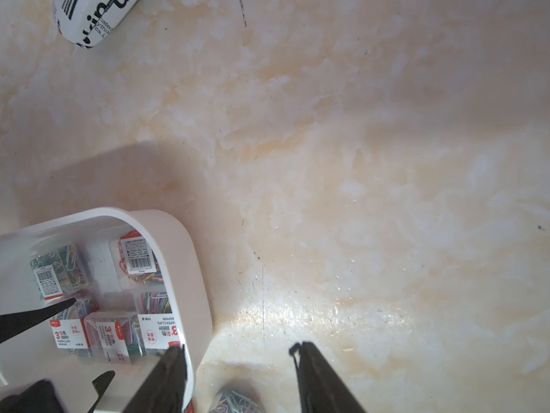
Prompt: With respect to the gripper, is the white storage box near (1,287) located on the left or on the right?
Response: left

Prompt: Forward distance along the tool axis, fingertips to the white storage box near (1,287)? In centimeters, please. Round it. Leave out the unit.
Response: 16

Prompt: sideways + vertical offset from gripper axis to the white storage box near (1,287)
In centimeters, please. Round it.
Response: left: 27 / down: 10

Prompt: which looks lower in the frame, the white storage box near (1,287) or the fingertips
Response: the fingertips

